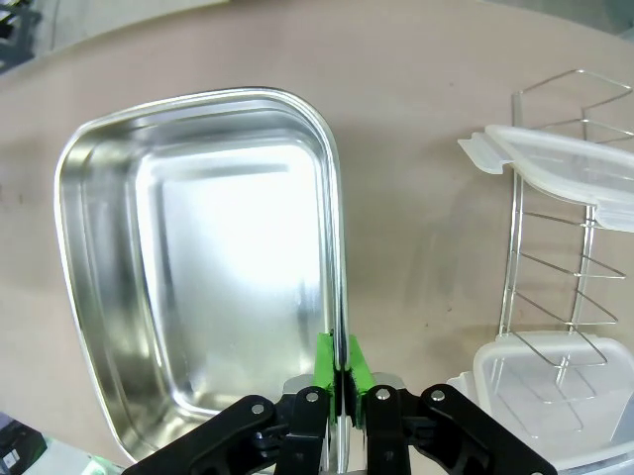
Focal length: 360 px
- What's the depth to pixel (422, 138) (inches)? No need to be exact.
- ~12 in
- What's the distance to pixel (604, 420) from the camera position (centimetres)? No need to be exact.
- ~24 cm
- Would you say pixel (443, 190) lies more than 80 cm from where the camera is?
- nope
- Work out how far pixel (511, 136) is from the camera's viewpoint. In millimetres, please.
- ~254 mm
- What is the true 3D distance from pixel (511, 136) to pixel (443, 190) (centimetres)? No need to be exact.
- ~8 cm
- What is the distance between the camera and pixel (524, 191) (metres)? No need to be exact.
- ~0.30 m
